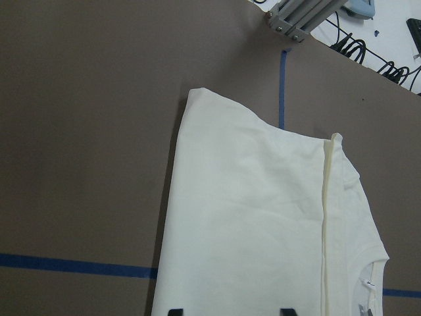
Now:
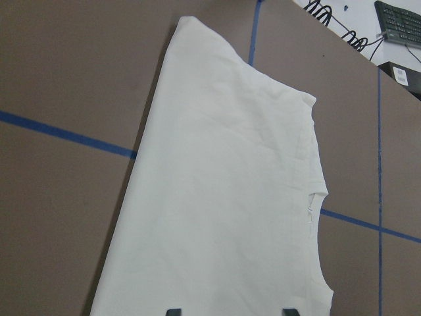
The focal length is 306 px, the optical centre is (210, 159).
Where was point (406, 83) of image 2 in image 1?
out of view
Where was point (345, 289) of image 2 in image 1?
out of view
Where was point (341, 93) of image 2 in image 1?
[388, 140]
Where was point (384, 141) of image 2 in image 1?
out of view
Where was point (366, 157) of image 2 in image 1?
out of view
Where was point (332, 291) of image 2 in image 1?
out of view
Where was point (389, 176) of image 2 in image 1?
out of view
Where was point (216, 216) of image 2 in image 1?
out of view
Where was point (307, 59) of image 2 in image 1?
[344, 110]
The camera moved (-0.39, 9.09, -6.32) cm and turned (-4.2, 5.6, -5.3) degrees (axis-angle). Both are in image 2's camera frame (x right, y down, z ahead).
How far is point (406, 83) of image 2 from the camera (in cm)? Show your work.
Same point in image 1: out of view, so can't triangulate
Depth ≈ 92.6 cm
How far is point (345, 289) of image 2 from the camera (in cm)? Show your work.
Same point in image 1: out of view, so can't triangulate
Depth ≈ 54.9 cm
